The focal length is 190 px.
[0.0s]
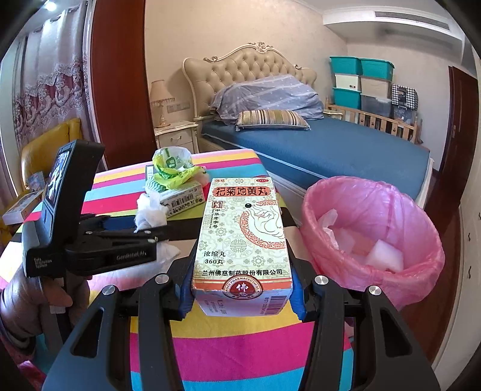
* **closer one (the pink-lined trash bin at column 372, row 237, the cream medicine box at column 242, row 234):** the cream medicine box
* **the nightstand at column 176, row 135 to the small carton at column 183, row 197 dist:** 59.5 inches
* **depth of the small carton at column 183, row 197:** 10.9 inches
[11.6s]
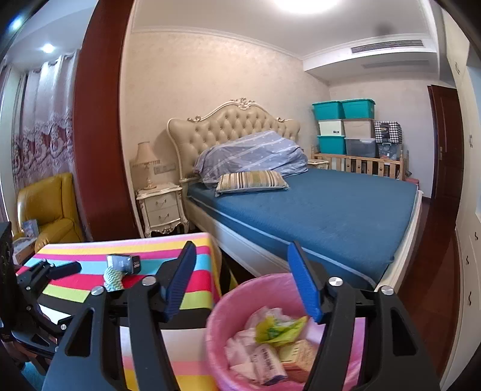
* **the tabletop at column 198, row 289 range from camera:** 12.5 inches
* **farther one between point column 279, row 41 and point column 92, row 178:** point column 279, row 41
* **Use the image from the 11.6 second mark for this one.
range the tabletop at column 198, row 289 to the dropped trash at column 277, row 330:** 6.5 inches
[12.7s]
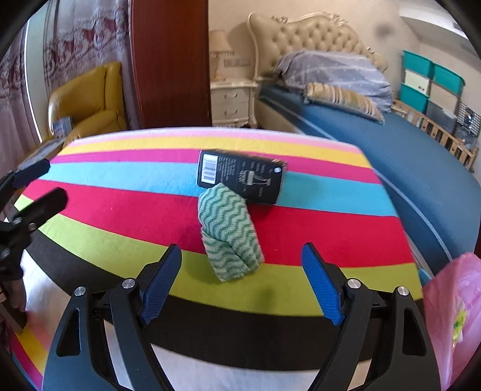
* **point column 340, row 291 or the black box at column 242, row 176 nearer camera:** point column 340, row 291
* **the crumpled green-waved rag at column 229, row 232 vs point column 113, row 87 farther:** point column 113, row 87
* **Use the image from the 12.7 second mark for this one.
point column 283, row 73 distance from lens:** 49.0 inches
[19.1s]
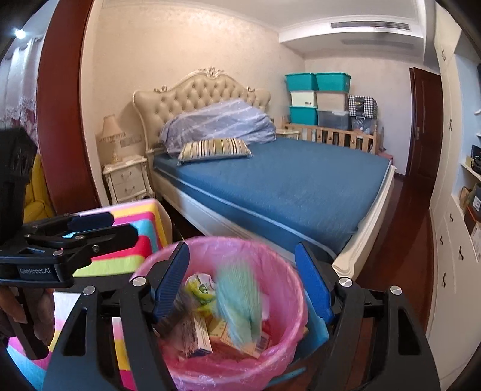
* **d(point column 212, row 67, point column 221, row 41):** 19.7 inches
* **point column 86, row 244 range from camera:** 3.3 inches
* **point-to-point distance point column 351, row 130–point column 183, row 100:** 97.9 inches
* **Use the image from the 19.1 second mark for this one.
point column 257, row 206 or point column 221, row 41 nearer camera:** point column 257, row 206
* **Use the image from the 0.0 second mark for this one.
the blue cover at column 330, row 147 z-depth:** 36.5 inches
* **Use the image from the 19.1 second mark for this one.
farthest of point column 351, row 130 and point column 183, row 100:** point column 351, row 130
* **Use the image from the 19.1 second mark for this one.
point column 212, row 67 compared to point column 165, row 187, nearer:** point column 165, row 187
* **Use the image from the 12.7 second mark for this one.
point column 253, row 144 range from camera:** 11.3 inches
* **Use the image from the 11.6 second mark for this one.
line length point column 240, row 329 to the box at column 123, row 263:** 11.2 inches
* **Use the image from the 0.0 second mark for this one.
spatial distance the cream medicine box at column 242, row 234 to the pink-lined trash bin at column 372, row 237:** 13.3 inches
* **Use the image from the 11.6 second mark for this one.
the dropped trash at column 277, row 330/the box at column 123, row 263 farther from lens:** the box
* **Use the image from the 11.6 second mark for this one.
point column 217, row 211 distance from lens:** 54.8 inches
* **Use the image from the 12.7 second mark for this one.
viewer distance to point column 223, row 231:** 5.1 inches
